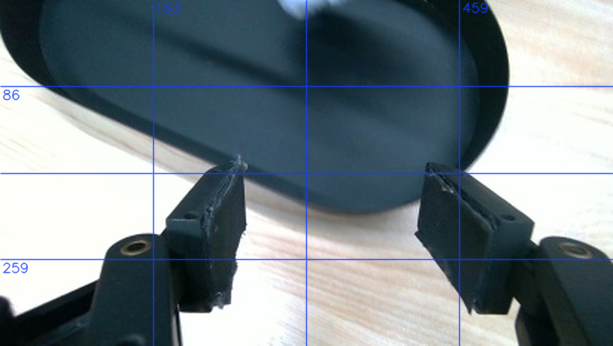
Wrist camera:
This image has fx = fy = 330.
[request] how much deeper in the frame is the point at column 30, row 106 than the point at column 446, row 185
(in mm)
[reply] ~119 millimetres
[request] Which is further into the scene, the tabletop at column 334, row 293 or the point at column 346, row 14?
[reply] the point at column 346, row 14
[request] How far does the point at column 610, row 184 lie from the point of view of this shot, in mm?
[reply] ~178 millimetres
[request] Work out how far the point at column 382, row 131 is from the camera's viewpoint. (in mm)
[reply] ~189 millimetres
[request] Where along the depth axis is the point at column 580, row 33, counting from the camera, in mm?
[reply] ~196 millimetres
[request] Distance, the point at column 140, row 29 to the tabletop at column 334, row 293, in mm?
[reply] ~206 millimetres
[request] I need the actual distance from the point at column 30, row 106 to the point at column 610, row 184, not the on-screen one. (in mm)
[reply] ~352 millimetres
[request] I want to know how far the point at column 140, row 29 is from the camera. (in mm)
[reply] ~212 millimetres
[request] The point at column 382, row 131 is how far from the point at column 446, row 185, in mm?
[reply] ~104 millimetres
